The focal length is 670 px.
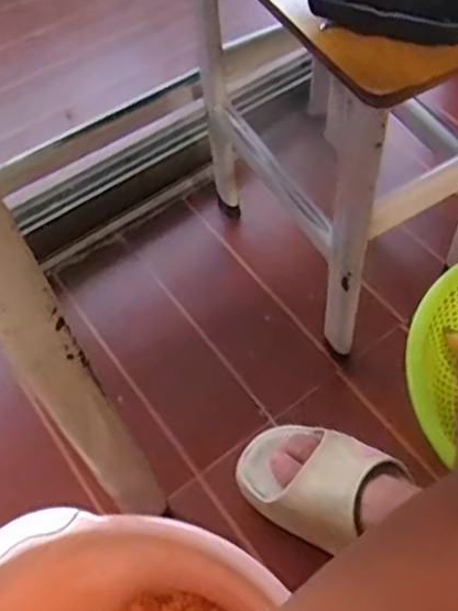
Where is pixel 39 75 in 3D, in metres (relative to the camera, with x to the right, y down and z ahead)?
(-0.302, -0.367, 1.072)

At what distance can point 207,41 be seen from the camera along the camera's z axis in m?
0.685

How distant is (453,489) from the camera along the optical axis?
29.9 cm

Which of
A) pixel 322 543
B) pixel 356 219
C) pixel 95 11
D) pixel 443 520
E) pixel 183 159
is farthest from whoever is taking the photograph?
pixel 95 11

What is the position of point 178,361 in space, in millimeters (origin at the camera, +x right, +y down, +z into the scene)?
(-59, 66, 815)

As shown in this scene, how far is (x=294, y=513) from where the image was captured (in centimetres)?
66.1

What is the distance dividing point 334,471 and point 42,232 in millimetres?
469

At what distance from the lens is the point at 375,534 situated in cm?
31.1

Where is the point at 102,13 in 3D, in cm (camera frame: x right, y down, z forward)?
(-17.8, -41.3, 94.3)

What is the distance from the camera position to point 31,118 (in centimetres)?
113.9

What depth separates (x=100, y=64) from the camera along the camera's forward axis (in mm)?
1015

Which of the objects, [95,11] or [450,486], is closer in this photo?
[450,486]

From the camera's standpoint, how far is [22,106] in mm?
1128

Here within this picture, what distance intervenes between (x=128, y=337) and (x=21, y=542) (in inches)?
12.23

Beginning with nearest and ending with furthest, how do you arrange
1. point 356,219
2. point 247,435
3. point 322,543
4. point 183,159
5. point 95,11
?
point 356,219
point 322,543
point 247,435
point 183,159
point 95,11

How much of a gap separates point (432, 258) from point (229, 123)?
32.3 centimetres

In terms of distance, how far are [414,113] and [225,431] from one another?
40.6 centimetres

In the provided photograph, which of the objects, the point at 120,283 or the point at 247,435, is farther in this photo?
the point at 120,283

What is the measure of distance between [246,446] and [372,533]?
0.434m

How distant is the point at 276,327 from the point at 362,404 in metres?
0.138

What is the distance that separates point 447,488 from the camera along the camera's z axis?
0.301 m

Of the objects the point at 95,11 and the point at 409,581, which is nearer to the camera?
the point at 409,581

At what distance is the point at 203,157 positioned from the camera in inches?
33.22
